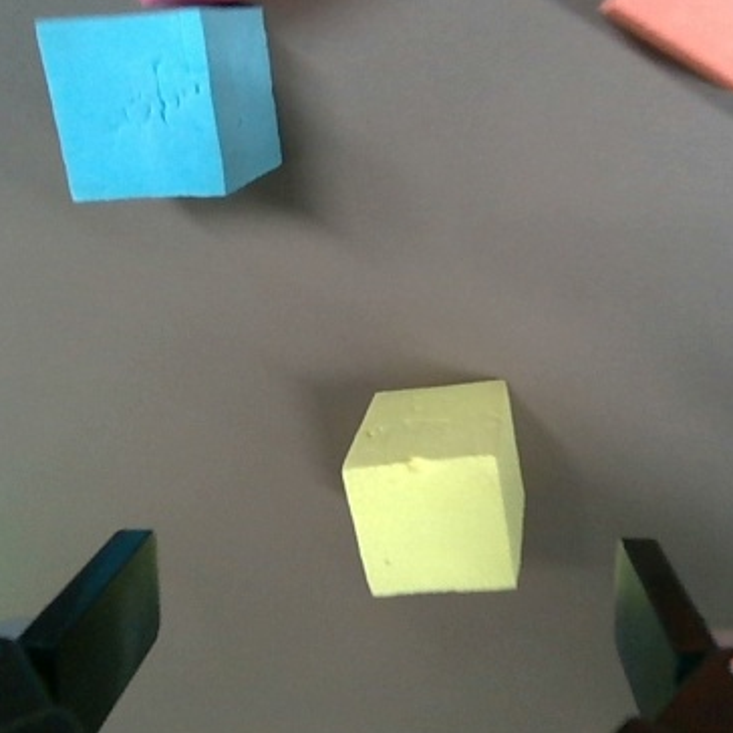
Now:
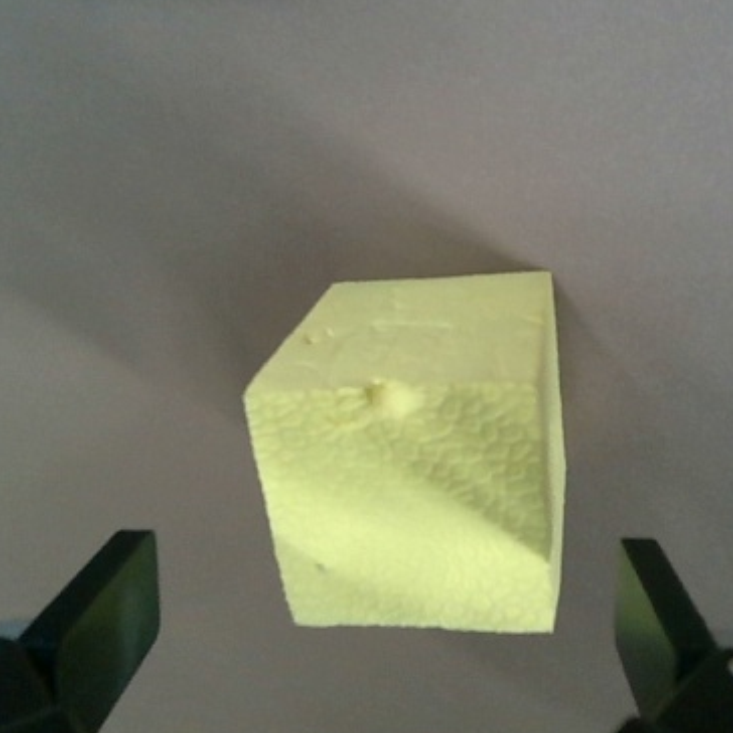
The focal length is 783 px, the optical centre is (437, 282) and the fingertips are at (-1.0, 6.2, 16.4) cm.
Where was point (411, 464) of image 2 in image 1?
[432, 502]
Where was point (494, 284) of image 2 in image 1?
[471, 391]
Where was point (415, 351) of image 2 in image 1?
[430, 438]
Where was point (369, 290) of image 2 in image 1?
[398, 397]
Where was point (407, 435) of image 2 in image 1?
[430, 487]
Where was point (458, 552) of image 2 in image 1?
[462, 549]
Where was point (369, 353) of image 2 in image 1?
[405, 441]
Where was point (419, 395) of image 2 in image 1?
[435, 465]
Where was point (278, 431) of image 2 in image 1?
[360, 489]
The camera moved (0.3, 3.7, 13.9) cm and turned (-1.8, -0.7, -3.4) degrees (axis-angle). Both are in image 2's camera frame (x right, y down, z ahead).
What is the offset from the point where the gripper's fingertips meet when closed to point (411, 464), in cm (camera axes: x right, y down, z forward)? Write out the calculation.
Match in image 1: (432, 502)
Lens distortion: small, but the shift is too small to rely on once the turn is undone
Depth ≈ 15.0 cm
Right of the camera = (x - centre x) × depth / focal length = (411 - 437) × 15.0 / 783 = -0.5 cm
Down from the camera = (y - centre y) × depth / focal length = (464 - 282) × 15.0 / 783 = 3.5 cm
Offset = (right, down, depth) - fingertips = (-0.5, 3.5, 15.0) - (-1.0, 6.2, 16.4) = (0.5, -2.7, -1.4) cm
Is that point where the fingertips would close? no
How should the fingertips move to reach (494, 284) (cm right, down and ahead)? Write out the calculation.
Match in image 1: (471, 391)
Lens distortion: small
Without the rotation = (471, 391) rotated by (1.8, 0.7, 3.4) degrees = (475, 368)
Parallax in y = 368 - 284 = 84 px
Pixels from centre = 368 - 282 = 86 px
Depth = (focal length × move down - pixels from centre × move ahead) / parallax = (783 × 3.7 - 86 × 13.9) / 84 = (2897.1 - 1195.4) / 84 = 1701.7 / 84 = 20.3 cm
Right of the camera = (x - centre x) × depth / focal length = (494 - 437) × 20.3 / 783 = 1.5 cm
Down from the camera = (y - centre y) × depth / focal length = (284 - 282) × 20.3 / 783 = 0.1 cm
Offset = (right, down, depth) - fingertips = (1.5, 0.1, 20.3) - (-1.0, 6.2, 16.4) = (2.5, -6.1, 3.9) cm
Is that point where the fingertips would close? no
